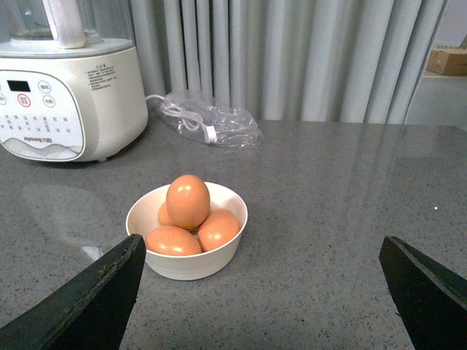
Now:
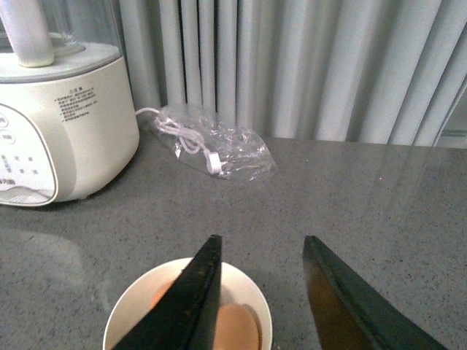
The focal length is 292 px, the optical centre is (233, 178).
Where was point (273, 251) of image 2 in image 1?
[256, 191]
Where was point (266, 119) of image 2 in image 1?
[257, 105]
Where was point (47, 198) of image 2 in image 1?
[76, 154]
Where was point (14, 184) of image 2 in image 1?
[51, 142]
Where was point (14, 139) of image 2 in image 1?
[54, 103]
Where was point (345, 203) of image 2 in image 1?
[320, 162]
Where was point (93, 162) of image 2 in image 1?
[112, 126]
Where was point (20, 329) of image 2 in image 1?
[62, 234]
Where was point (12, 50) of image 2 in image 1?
[52, 38]
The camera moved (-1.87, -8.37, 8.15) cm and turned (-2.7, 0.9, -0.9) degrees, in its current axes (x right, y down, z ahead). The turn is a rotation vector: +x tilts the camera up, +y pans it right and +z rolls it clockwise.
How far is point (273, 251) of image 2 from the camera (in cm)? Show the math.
Match in image 1: (256, 191)
Lens distortion: small
Corrected for the turn = (256, 191) rotated by (2.7, -0.9, 0.9) degrees = (251, 178)
Parallax in y = 178 - 251 = -73 px
Pixels from centre = 178 - 178 = 0 px
Depth = (focal length × move down - pixels from centre × move ahead) / parallax = (292 × (-8.37) - 0 × 8.15) / (-73) = (-2444.04 - 0) / (-73) = -2444.04 / (-73) = 33.5 cm
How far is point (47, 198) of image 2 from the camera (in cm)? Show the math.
Match in image 1: (76, 154)
Lens distortion: small
Corrected for the turn = (76, 154) rotated by (2.7, -0.9, 0.9) degrees = (70, 137)
Parallax in y = 137 - 198 = -61 px
Pixels from centre = 137 - 178 = -41 px
Depth = (focal length × move down - pixels from centre × move ahead) / parallax = (292 × (-8.37) - (-41) × 8.15) / (-61) = (-2444.04 - (-334.15)) / (-61) = -2109.89 / (-61) = 34.6 cm
